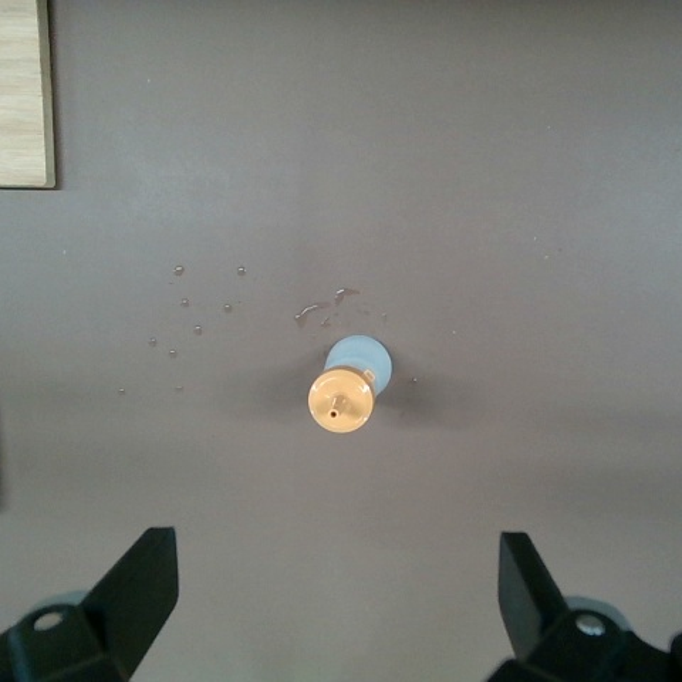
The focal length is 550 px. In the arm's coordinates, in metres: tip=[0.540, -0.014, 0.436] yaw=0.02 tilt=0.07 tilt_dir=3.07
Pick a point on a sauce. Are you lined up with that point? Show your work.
Sauce: at (343, 391)
Going straight down, the gripper lands at: (393, 353)
Gap right in the picture ~ -0.035 m
Gap up in the picture ~ -0.008 m
Picture right, in the arm's axes = (cos(yaw), sin(yaw)) = (cos(0.02), sin(0.02)) = (1.000, 0.020)
Picture up, in the arm's axes = (-sin(yaw), cos(yaw)) = (-0.020, 1.000)
Move = gap right * picture right + gap up * picture up = -0.035 * (1.000, 0.020) + (-0.008) * (-0.020, 1.000) = (-0.035, -0.009) m
Goal = tip + move = (0.540, -0.014) + (-0.035, -0.009) = (0.505, -0.023) m
Distance to move = sqrt((-0.035)**2 + (-0.009)**2) = 0.036 m
Lined up (within 0.02 m)? 0.036 >= 0.02, so no
